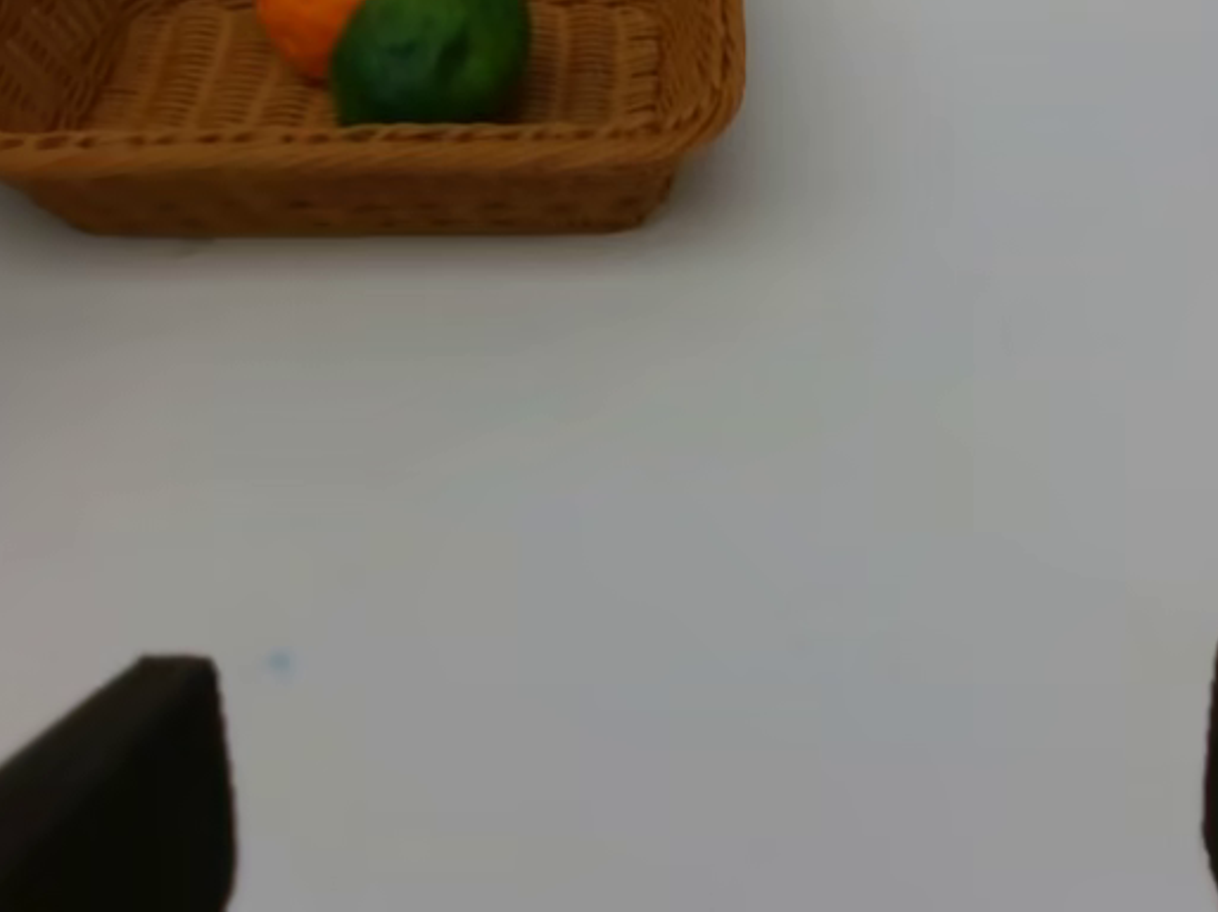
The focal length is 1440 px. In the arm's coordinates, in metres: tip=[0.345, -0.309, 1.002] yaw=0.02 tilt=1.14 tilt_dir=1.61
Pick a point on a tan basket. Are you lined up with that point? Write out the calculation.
Tan basket: pixel (340, 198)
Where the gripper would land if it went straight down: below the image
Gap right in the image ~ -0.122 m
Gap up in the image ~ 0.338 m
Image right, in the arm's axes = (cos(yaw), sin(yaw)) = (cos(0.02), sin(0.02)) = (1.000, 0.020)
Image up, in the arm's axes = (-sin(yaw), cos(yaw)) = (-0.020, 1.000)
Move = gap right * image right + gap up * image up = -0.122 * (1.000, 0.020) + 0.338 * (-0.020, 1.000) = (-0.129, 0.336) m
Goal = tip + move = (0.345, -0.309) + (-0.129, 0.336) = (0.216, 0.027) m
Length of the move = sqrt((-0.129)**2 + 0.336**2) = 0.360 m
Lined up (within 0.02 m)? 0.360 >= 0.02, so no
